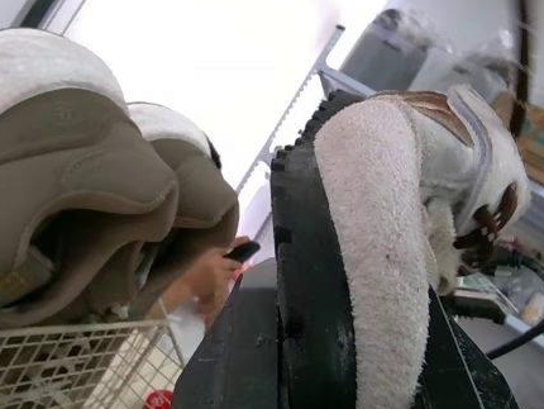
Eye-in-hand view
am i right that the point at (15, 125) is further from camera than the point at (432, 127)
yep
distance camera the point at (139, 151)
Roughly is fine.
22 centimetres
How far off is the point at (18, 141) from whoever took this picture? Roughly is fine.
20 centimetres
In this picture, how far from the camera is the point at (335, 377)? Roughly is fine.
6 centimetres
